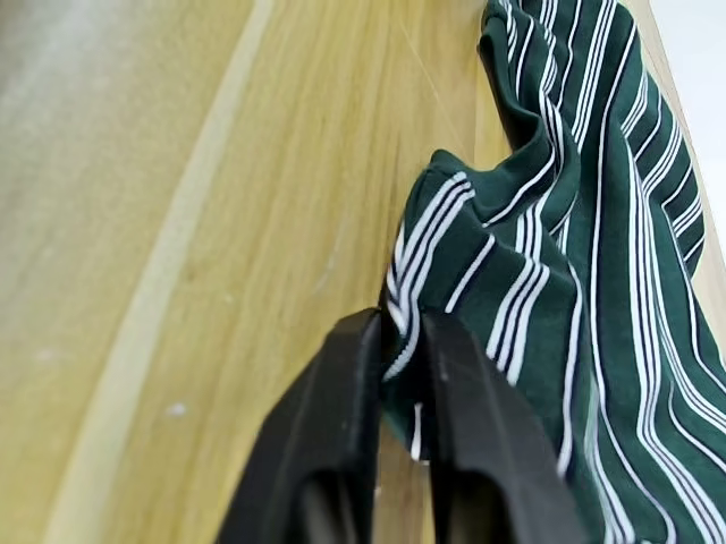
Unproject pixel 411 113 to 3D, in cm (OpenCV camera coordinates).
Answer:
(1.8, -7.4, 14.4)

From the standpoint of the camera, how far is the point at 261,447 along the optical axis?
5.8 cm

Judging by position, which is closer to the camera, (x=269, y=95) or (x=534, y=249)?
(x=269, y=95)

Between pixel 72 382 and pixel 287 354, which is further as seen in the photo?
pixel 287 354

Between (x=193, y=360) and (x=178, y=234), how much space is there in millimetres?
31

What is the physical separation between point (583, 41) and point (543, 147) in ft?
0.43

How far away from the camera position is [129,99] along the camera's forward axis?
8.0cm

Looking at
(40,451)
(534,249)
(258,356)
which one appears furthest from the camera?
(534,249)

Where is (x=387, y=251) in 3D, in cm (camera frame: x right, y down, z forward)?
(0.7, -1.4, 12.0)

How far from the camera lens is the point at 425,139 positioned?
0.482 ft

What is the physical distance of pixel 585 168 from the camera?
0.698 feet

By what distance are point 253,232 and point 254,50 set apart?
0.185ft

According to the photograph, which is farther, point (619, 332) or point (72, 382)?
point (619, 332)

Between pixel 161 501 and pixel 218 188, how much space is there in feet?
0.24

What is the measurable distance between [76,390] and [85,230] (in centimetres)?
3.2

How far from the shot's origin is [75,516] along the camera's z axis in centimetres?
6.4

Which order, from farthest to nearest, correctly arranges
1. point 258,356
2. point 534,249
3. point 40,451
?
point 534,249
point 258,356
point 40,451

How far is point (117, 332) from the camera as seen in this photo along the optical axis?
73 millimetres

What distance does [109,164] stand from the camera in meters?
0.07

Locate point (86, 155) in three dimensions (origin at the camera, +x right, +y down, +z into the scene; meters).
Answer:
(-0.060, -0.029, 0.073)

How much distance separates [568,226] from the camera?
19.3 centimetres

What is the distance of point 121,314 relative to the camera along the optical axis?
0.241ft
